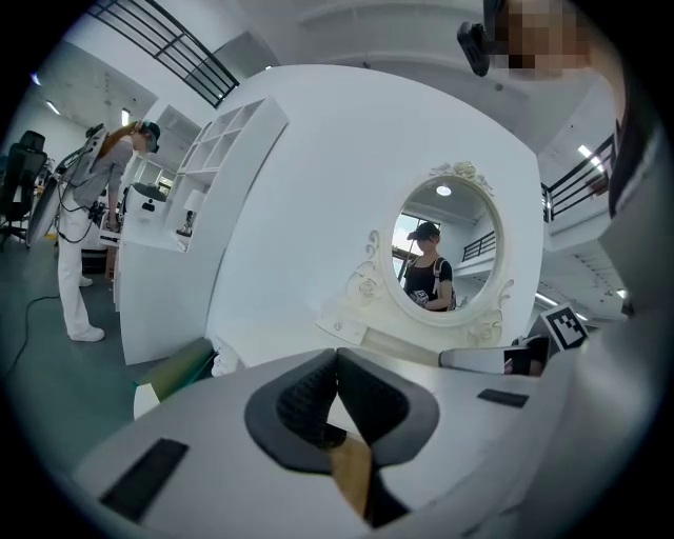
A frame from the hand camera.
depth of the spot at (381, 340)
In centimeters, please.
54.2 centimeters
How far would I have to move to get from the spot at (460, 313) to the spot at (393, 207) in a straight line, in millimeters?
485 millimeters
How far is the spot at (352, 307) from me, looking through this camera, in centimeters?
60.7 centimeters
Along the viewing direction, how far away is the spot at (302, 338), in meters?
0.421 meters
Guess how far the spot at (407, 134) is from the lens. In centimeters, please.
62.4 centimeters
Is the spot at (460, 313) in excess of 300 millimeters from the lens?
Yep
